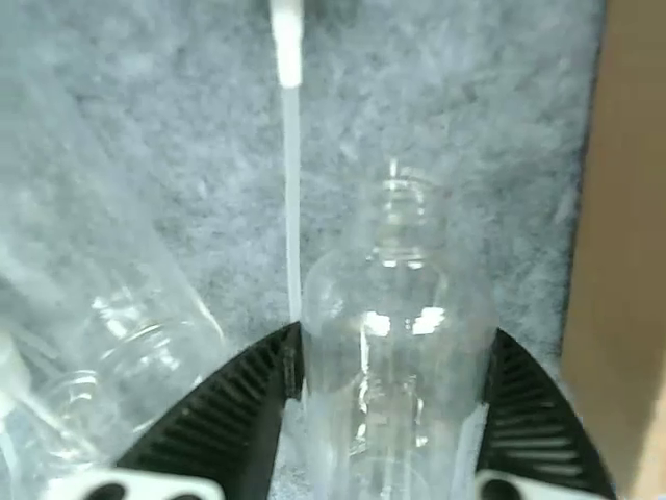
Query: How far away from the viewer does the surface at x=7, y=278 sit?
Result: 12.1 cm
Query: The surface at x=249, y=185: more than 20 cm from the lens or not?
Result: No
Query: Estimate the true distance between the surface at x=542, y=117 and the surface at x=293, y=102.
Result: 5.2 cm
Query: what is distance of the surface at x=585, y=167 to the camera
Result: 10.5 cm
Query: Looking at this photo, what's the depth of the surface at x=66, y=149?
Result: 10.1 cm
